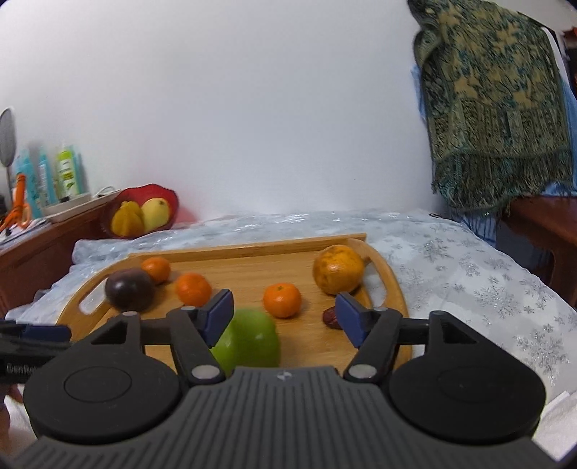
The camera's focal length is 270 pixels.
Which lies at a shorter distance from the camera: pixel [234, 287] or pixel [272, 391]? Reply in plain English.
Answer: Pixel [272, 391] is the nearer one.
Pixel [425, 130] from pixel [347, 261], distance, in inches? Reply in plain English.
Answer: Looks like 22.9 in.
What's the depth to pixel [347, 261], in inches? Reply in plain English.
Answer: 9.8 in, roughly.
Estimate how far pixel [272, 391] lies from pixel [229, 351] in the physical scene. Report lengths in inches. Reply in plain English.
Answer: Around 4.5 in, point to point.
